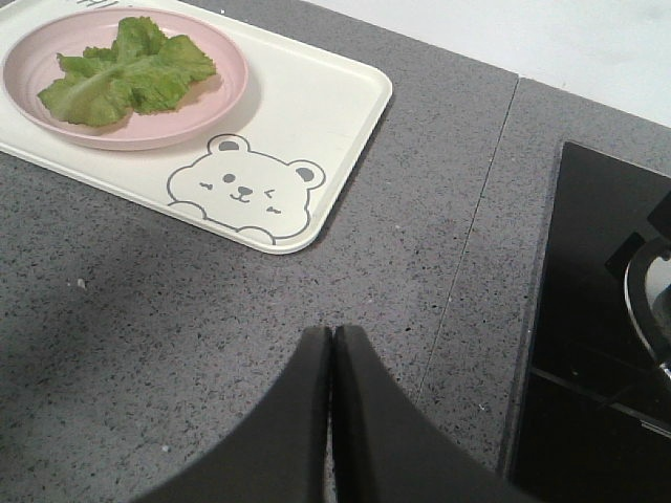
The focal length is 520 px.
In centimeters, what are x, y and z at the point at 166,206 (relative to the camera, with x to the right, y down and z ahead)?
(-12.3, -2.1, 37.6)

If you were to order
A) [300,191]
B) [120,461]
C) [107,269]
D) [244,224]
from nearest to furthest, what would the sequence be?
[120,461] → [107,269] → [244,224] → [300,191]

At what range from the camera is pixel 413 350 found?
346 mm

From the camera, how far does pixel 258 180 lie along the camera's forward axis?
0.422 m

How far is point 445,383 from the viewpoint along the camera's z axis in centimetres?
33.4

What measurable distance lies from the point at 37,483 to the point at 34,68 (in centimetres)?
34.7

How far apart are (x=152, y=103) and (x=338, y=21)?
0.904ft

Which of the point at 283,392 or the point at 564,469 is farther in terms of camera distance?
the point at 564,469

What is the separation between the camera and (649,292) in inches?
15.51

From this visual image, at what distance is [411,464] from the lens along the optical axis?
2.62 inches

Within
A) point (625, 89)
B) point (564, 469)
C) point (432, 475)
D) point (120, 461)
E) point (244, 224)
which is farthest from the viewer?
point (625, 89)

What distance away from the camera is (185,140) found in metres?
0.438

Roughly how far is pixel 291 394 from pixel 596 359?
1.090ft

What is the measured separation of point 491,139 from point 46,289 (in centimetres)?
40.2

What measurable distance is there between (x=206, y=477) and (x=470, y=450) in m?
0.281

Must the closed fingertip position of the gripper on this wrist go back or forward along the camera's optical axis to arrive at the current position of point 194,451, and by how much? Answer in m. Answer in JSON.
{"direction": "forward", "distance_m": 0.164}

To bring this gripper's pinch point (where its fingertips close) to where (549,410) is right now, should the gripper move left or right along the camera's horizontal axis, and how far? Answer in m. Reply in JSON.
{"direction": "right", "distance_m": 0.133}

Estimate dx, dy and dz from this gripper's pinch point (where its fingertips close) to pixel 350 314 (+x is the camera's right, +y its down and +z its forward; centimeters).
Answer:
(1.0, 2.5, 23.6)

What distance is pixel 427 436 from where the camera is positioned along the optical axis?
75 mm

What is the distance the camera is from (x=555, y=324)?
37.1 centimetres

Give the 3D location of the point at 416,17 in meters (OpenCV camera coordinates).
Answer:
(0.092, -0.253, 0.604)

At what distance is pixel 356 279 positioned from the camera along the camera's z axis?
37.7cm

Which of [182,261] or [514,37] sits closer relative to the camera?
[182,261]

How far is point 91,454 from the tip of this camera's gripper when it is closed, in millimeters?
219

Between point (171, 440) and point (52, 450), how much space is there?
59mm

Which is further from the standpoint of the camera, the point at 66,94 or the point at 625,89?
the point at 625,89

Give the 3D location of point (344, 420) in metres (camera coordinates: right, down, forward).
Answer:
(0.001, 0.033, 0.092)
